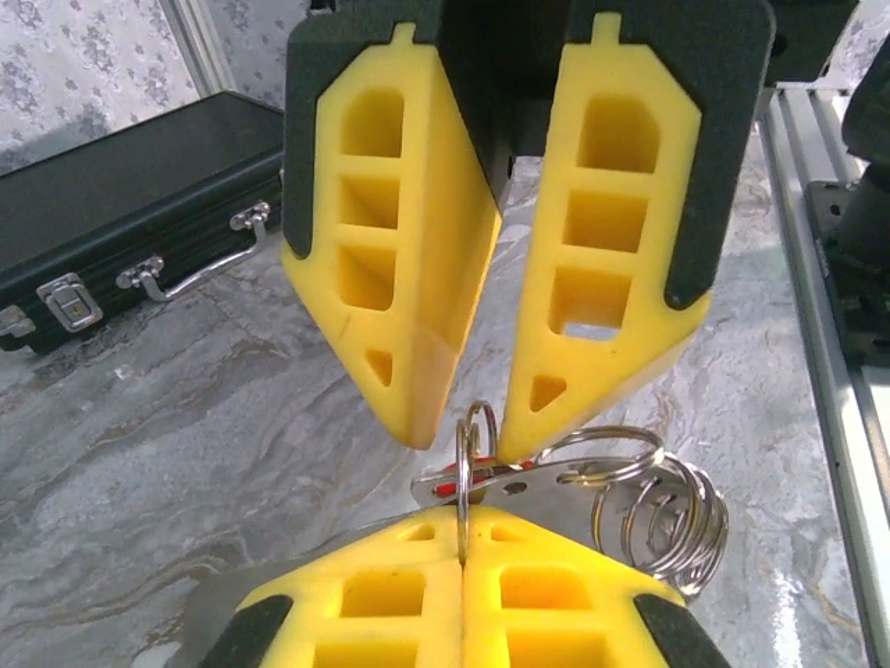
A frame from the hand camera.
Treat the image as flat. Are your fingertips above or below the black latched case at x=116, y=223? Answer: In the image, the fingertips are below the black latched case at x=116, y=223.
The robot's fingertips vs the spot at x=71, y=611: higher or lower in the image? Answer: The robot's fingertips are higher in the image.
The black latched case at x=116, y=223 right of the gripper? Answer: no
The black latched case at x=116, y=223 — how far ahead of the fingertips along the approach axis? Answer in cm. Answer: Estimated 31.8 cm.
